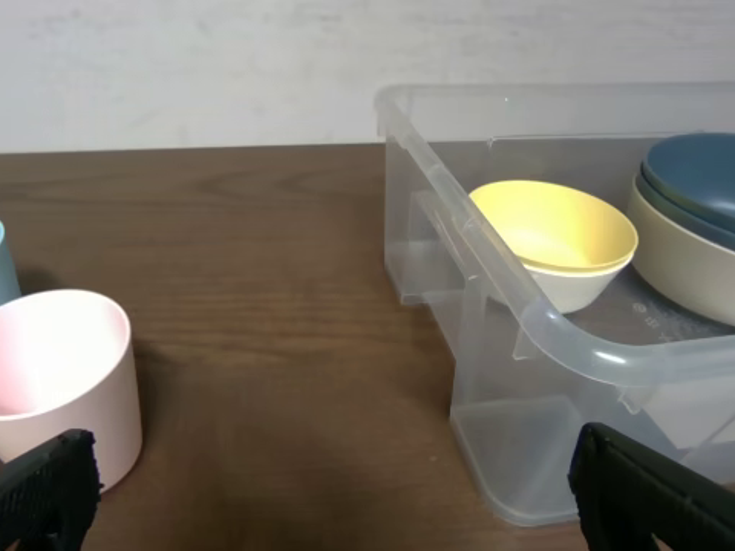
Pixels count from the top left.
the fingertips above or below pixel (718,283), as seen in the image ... below
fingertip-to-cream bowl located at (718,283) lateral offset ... 25.8 centimeters right
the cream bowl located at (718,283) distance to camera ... 32.2 centimeters
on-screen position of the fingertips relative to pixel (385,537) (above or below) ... above
